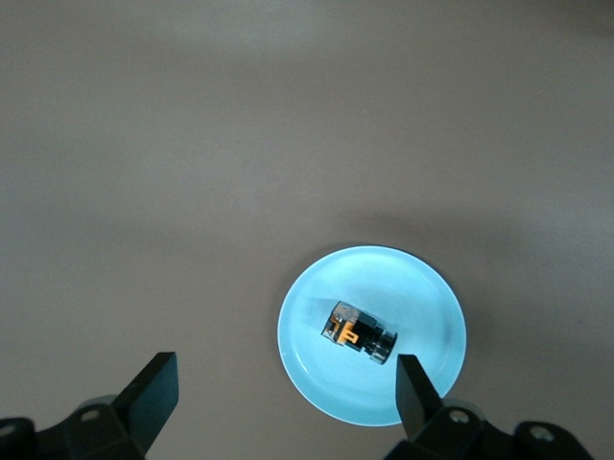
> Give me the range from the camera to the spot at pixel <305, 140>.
15.0in
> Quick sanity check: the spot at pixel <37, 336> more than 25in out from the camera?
no
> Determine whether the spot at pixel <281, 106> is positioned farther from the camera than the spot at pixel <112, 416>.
yes
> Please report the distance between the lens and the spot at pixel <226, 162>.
15.5in
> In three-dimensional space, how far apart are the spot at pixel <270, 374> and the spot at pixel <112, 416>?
12.5in
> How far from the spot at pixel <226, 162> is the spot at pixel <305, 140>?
3.4in
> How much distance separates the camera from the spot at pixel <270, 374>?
16.0in
